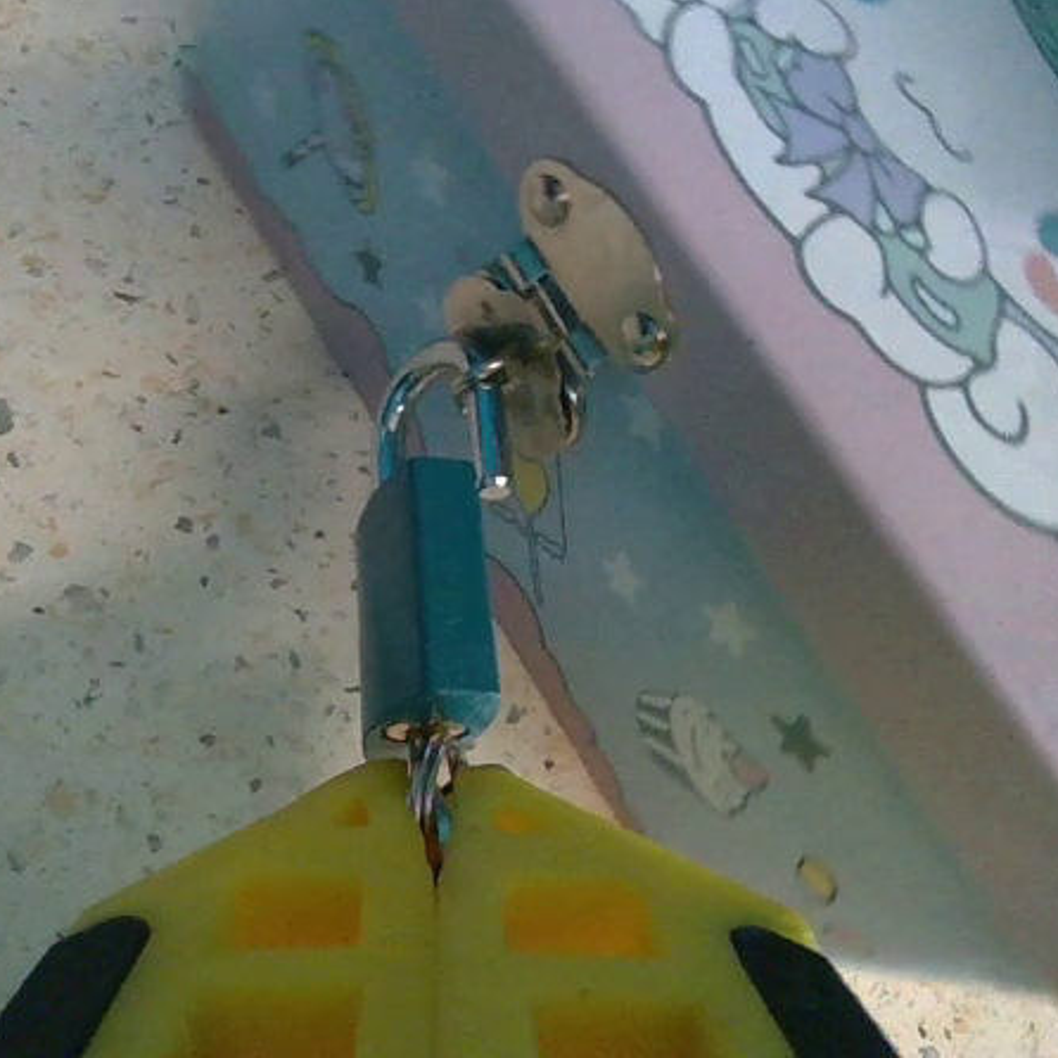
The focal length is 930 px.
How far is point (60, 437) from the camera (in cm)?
13.0
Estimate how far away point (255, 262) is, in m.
0.150
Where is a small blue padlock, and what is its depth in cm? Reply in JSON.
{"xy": [421, 549], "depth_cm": 9.0}
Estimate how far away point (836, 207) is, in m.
0.084
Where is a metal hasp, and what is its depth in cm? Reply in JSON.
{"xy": [570, 304], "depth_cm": 9.3}
